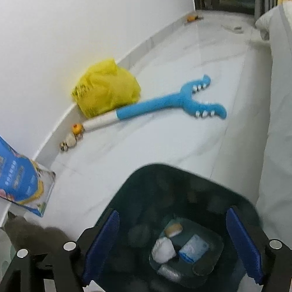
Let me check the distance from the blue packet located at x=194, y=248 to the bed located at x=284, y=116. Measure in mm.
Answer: About 381 millimetres.
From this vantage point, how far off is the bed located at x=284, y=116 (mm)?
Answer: About 230 millimetres from the camera.
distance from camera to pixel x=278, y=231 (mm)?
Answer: The camera is 128 millimetres from pixel x=278, y=231.
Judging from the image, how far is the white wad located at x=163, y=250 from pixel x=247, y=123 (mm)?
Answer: 541 millimetres or so.
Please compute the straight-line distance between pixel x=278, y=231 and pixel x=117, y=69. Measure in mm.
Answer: Looks like 905 millimetres.
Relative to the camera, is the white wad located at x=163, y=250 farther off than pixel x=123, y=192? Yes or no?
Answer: yes
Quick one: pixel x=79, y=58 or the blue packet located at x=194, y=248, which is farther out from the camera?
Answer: Pixel x=79, y=58 is further.
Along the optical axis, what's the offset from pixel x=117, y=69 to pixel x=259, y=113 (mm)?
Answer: I'd say -227 millimetres.
